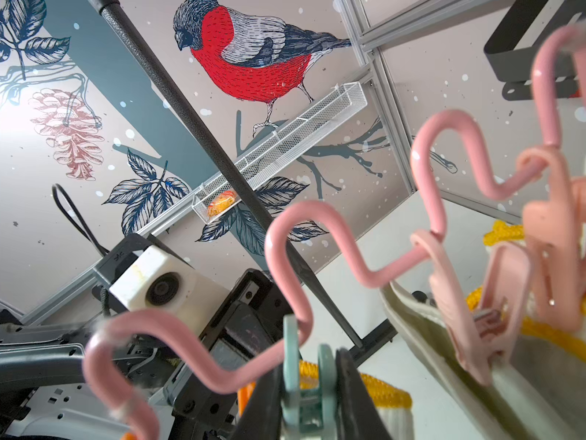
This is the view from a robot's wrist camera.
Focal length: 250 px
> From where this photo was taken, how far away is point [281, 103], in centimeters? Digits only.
61.7
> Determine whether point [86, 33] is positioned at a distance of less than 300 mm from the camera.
No.
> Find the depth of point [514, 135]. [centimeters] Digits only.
44.4
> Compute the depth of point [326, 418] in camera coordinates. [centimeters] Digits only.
7.8
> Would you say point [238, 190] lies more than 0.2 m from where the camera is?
Yes.
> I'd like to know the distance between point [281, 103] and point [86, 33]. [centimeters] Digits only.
39.1
